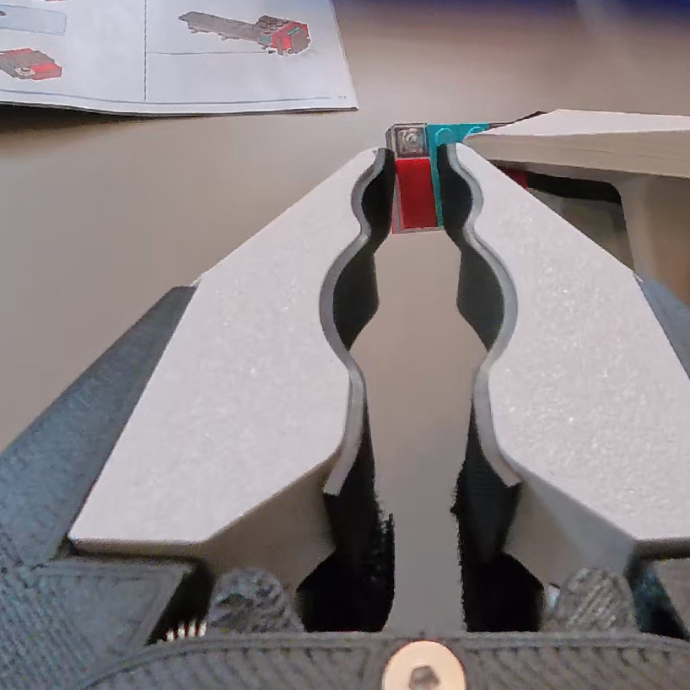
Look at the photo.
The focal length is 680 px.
- Please compare the spot at 272,28 and the spot at 598,537 and say which is nearer to the camera.
- the spot at 598,537
- How much farther away does the spot at 466,304 sit than the spot at 655,456? Answer in meters.
- 0.041 metres
- In this picture, how far from the camera is the spot at 230,76? Answer in meters.
- 0.312 metres
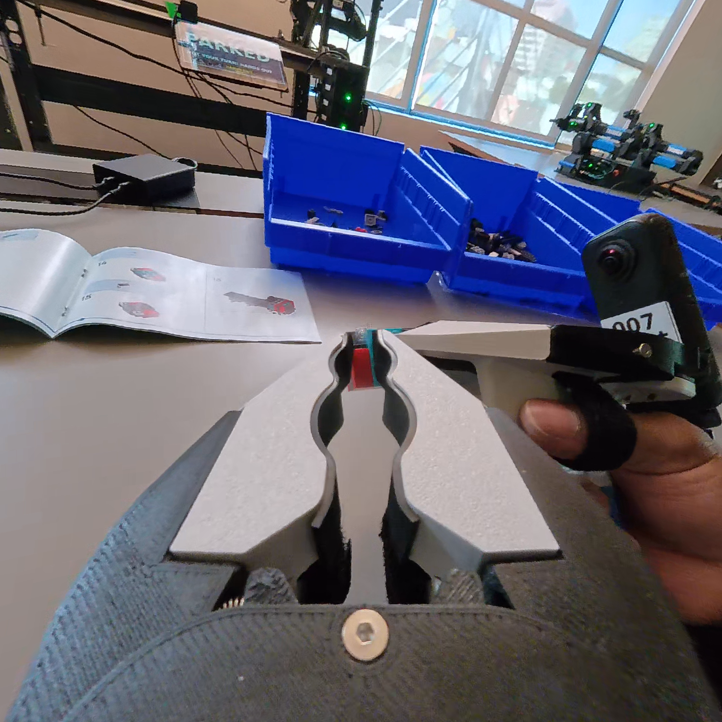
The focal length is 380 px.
- Please compare the open instruction booklet @ 107,288 and the spot at 294,5 and say which is nearer to the camera.
- the open instruction booklet @ 107,288
- How much farther away does the spot at 338,68 sit than the spot at 488,411? Answer in meters.
- 1.165 metres
- In this picture, how far from the camera is the spot at 651,7? Answer in meters.
- 3.098 metres
